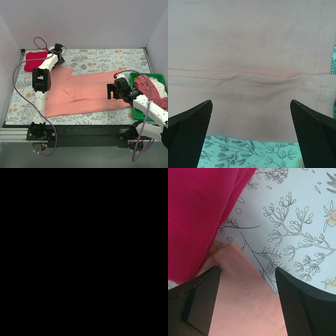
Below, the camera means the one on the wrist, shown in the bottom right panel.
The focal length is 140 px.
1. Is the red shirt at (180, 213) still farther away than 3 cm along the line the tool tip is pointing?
no
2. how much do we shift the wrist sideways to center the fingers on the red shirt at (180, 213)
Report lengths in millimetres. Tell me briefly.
Measured left/right from the fingertips, the red shirt at (180, 213) sits 52 mm to the left.
